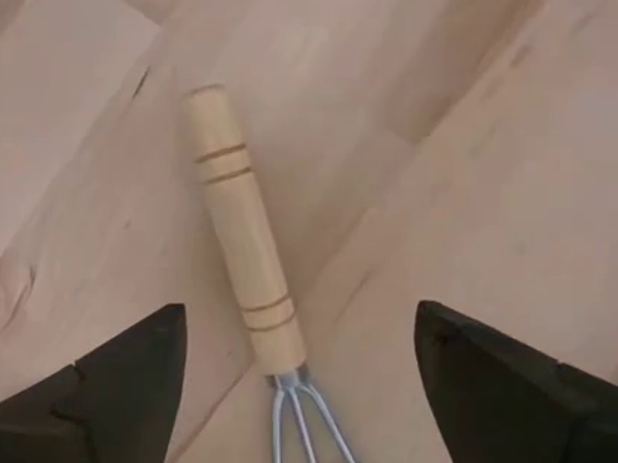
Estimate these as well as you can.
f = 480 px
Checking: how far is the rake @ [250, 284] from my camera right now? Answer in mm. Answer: 150 millimetres
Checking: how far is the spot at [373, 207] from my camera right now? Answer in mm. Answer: 170 millimetres
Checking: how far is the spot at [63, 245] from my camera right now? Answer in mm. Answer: 156 millimetres
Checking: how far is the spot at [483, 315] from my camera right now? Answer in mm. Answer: 180 millimetres
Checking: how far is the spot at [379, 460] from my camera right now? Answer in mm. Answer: 179 millimetres
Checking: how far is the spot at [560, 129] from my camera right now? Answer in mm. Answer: 177 millimetres
